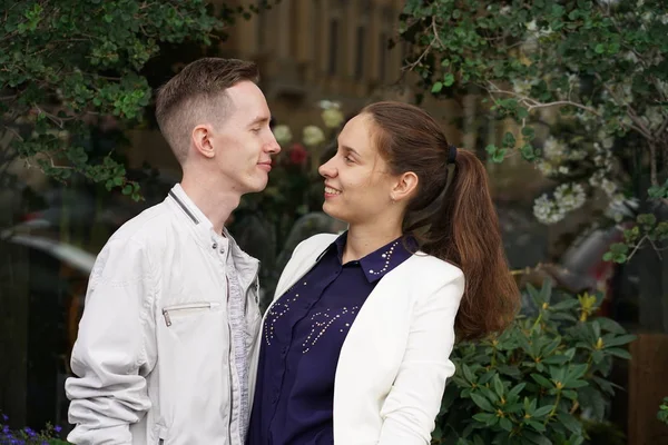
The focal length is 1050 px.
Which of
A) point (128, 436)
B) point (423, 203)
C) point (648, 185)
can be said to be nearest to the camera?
point (128, 436)

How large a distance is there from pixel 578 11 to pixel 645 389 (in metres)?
1.96

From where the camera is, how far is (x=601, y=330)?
4.87 m

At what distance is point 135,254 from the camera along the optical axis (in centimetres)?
249

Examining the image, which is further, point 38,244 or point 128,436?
point 38,244

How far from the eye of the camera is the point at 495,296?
2902 millimetres

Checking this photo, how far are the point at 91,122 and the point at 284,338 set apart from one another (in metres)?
2.56

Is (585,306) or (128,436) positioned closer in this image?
(128,436)

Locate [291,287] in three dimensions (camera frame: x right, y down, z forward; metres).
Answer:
(-0.12, 0.18, 2.96)

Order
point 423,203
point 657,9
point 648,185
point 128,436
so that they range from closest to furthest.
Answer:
1. point 128,436
2. point 423,203
3. point 657,9
4. point 648,185

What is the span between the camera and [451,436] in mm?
4258

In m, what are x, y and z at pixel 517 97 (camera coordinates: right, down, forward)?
(0.79, -0.54, 4.56)

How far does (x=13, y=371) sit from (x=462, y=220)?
3.03 m

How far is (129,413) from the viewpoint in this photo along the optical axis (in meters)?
2.45

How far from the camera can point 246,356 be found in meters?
2.78

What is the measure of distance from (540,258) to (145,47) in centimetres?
234

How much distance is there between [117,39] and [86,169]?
23.5 inches

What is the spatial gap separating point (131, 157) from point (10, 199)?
61cm

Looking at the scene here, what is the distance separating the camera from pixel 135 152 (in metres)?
5.18

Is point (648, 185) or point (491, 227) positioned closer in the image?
point (491, 227)

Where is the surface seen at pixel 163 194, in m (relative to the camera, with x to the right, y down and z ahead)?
(-0.84, -0.14, 5.20)

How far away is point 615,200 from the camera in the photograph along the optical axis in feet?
17.3

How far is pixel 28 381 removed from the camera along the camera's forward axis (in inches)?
202
